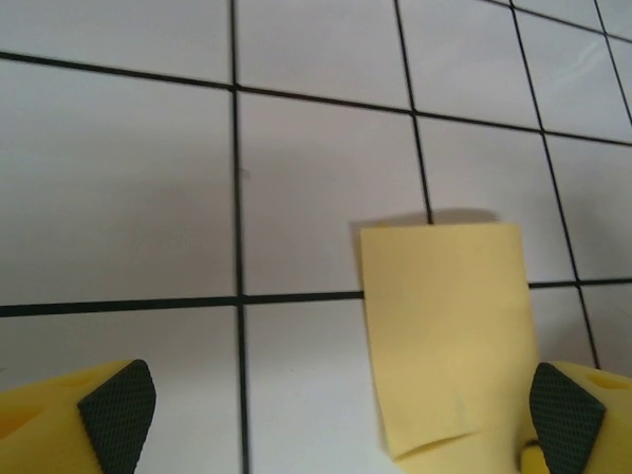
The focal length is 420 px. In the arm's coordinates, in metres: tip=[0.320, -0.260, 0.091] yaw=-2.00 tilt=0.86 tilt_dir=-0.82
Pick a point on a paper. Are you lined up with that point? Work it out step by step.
Paper: pixel (454, 346)
Spot straight below the gripper: (255, 373)
Offset right in the picture ~ 0.097 m
Offset up in the picture ~ 0.011 m
Picture right, in the arm's axes = (cos(yaw), sin(yaw)) = (cos(-2.00), sin(-2.00)) = (-0.416, -0.909)
Picture up, in the arm's axes = (-sin(yaw), cos(yaw)) = (0.909, -0.416)
Move = offset right * picture right + offset up * picture up = 0.097 * (-0.416, -0.909) + 0.011 * (0.909, -0.416) = (-0.030, -0.093) m
Target = tip + move = (0.320, -0.260) + (-0.030, -0.093) = (0.290, -0.353) m
Length of the move = sqrt((-0.030)**2 + (-0.093)**2) = 0.098 m
Lined up (within 0.02 m)? 0.098 >= 0.02, so no
